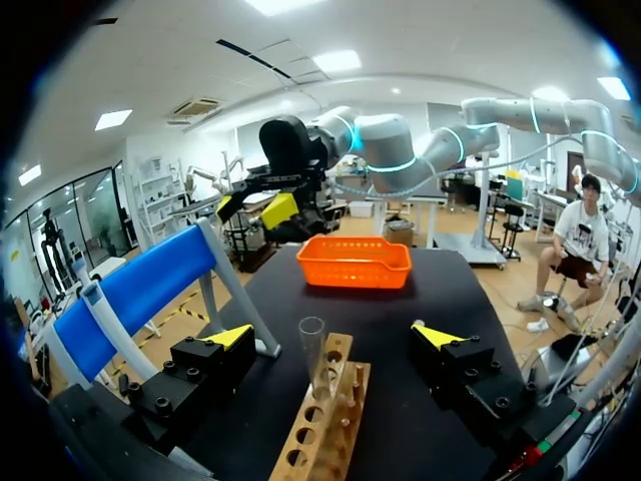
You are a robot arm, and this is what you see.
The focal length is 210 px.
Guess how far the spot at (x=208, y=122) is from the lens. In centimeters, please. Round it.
369 cm.
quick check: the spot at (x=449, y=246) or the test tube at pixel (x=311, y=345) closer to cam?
The test tube at pixel (x=311, y=345).
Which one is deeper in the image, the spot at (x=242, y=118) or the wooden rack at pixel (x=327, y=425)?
The spot at (x=242, y=118).
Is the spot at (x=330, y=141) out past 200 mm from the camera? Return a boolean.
True
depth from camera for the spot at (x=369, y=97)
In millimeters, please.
3835 mm.
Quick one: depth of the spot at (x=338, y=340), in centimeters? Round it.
29 cm.
